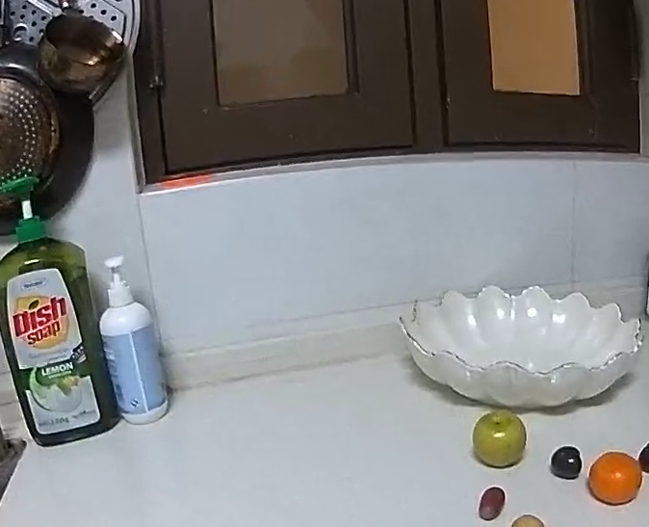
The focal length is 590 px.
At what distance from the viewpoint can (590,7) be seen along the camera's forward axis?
0.83 metres

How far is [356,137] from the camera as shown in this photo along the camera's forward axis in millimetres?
803

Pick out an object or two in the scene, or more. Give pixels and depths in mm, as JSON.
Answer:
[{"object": "dish soap bottle", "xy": [52, 342], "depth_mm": 585}, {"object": "pump bottle", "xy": [132, 347], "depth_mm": 620}]

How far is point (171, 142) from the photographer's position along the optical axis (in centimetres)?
75.4

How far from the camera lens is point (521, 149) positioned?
2.800ft

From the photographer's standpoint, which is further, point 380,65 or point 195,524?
point 380,65

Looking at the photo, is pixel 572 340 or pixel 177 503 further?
pixel 572 340

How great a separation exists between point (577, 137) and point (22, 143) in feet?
2.56

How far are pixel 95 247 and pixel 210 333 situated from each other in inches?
7.24

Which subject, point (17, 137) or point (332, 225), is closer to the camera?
point (17, 137)

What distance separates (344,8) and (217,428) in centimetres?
57.4

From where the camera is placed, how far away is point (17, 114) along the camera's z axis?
59.9 cm

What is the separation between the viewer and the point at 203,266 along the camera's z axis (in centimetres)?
72.5

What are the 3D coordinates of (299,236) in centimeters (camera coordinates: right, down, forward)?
(-3.1, -3.4, 74.4)

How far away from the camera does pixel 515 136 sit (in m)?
0.85

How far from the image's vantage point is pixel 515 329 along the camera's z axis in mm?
758

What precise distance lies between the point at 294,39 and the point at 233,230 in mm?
280

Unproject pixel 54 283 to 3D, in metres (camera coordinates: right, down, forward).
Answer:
(-0.285, 0.010, 0.581)
